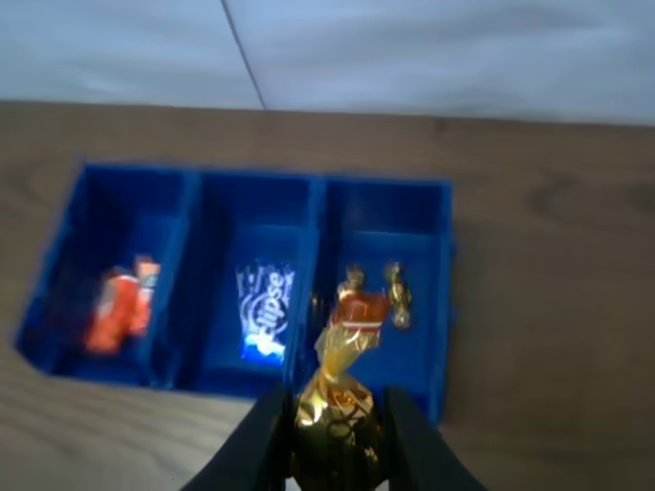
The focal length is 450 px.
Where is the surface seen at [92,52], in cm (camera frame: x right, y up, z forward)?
(-21.1, 17.4, 41.0)

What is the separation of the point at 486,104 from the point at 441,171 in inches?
2.86

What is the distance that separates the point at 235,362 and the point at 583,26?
36.5 cm

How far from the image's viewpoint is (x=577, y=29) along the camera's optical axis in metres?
0.313

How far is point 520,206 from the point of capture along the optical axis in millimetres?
397

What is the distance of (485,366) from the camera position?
0.347 metres

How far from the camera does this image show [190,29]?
36.1 centimetres

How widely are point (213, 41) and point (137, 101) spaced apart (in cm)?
15.4

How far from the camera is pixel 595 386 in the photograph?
13.01 inches

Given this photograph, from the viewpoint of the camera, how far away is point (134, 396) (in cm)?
37.3

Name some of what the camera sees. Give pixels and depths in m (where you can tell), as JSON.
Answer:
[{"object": "gold-wrapped candy", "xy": [340, 379]}, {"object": "tray", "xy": [253, 176], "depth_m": 0.350}]

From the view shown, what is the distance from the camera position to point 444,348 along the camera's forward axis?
0.933 ft

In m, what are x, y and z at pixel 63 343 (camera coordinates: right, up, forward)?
(-0.201, -0.075, 0.347)

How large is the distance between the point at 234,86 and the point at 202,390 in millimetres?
271

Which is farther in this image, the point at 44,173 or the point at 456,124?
the point at 44,173

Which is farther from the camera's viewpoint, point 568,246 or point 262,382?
point 568,246

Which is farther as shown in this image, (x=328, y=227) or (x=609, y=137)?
(x=609, y=137)

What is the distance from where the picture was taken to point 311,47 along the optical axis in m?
0.362
